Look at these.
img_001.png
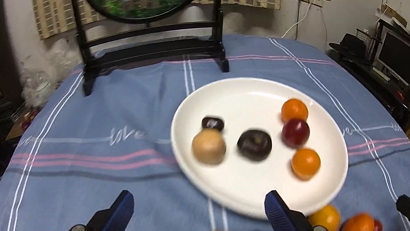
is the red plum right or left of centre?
right

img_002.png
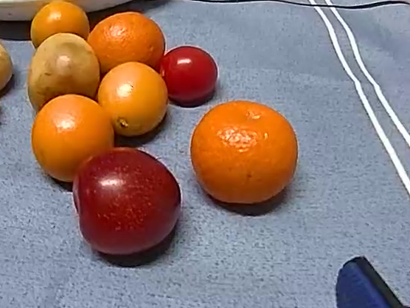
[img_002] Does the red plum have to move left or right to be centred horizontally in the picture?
right

